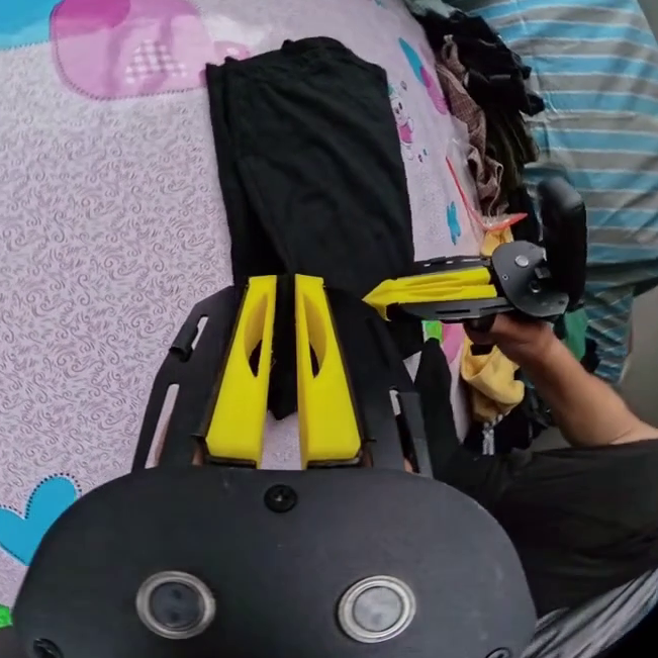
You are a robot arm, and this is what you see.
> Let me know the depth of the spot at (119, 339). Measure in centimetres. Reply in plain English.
The spot at (119, 339) appears at a camera distance of 16.4 cm.
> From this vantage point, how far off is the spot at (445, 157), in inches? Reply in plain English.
From the lens, the spot at (445, 157) is about 24.4 in away.
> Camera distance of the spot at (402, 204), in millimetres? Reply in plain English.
The spot at (402, 204) has a depth from the camera of 398 mm.
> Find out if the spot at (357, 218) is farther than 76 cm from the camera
no
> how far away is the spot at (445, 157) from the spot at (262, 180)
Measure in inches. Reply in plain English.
Straight-line distance, the spot at (262, 180) to the spot at (445, 157): 24.1 in.
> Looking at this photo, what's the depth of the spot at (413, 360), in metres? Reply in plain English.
The spot at (413, 360) sits 0.480 m from the camera.
